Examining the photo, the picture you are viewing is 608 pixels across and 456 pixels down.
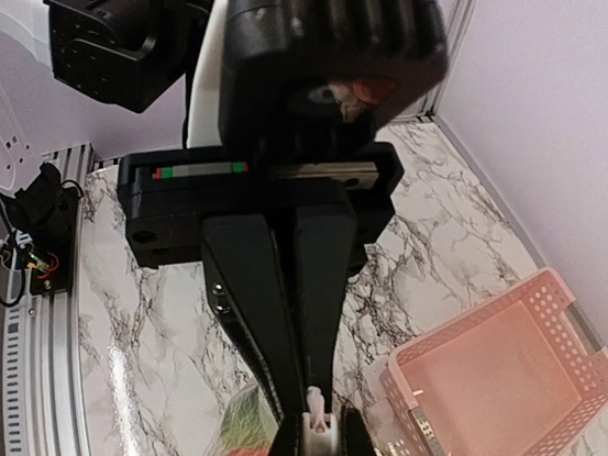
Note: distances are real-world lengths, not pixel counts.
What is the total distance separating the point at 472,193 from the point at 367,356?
374 mm

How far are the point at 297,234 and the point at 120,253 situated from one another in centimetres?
47.5

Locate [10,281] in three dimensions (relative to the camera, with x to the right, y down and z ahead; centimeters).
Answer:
(-44.6, 7.9, 45.3)

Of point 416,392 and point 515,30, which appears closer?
point 416,392

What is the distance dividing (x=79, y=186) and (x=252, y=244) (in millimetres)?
561

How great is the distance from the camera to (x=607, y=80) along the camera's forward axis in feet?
1.295

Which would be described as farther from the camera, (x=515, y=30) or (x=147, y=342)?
(x=515, y=30)

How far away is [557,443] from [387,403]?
0.223m

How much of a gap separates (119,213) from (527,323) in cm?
64.8

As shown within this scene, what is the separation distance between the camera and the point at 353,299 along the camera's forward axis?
497 millimetres

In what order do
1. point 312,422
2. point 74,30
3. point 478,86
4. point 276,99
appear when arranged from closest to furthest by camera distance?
1. point 276,99
2. point 312,422
3. point 74,30
4. point 478,86

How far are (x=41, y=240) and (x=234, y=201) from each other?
49.8cm

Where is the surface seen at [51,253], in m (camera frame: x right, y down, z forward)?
(-0.368, 0.035, 0.468)

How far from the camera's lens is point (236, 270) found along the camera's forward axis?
0.105m

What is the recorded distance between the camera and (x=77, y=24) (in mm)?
150

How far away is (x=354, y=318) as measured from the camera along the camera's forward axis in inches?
18.91

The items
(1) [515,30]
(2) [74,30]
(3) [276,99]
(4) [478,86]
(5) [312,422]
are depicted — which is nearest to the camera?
(3) [276,99]

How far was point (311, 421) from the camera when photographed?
0.307ft

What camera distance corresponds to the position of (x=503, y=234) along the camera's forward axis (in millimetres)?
593

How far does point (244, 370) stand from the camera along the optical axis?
0.425 m

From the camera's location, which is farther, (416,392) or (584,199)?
(584,199)

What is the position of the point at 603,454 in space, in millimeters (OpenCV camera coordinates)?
(436, 328, 361)

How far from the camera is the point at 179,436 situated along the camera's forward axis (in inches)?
14.45
